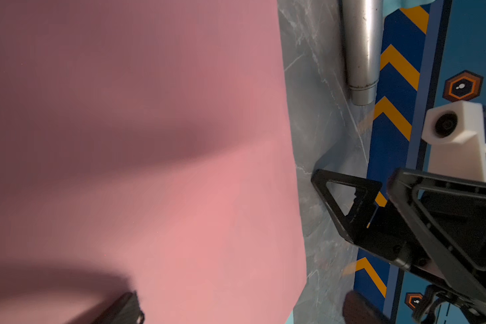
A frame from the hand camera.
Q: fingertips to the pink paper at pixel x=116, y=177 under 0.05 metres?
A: no
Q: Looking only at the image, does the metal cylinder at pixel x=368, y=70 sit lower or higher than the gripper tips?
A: higher
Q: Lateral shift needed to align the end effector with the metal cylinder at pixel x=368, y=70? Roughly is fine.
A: right: 13 centimetres
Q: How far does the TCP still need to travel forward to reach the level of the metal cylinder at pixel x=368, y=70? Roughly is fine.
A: approximately 19 centimetres
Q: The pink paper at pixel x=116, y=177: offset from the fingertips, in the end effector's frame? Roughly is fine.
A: left: 5 centimetres, up: 5 centimetres and forward: 2 centimetres
